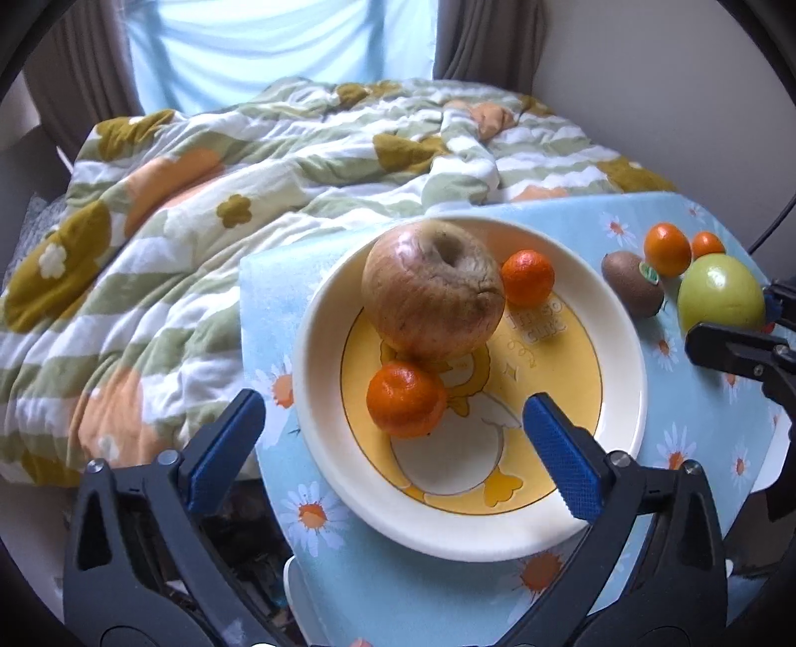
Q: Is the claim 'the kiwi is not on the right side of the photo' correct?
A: No
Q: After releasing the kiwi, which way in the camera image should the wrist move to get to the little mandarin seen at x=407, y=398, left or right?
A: Left
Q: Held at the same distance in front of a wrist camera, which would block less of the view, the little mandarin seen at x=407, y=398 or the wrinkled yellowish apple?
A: The little mandarin
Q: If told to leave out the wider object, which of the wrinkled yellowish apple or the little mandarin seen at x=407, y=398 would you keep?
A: The little mandarin
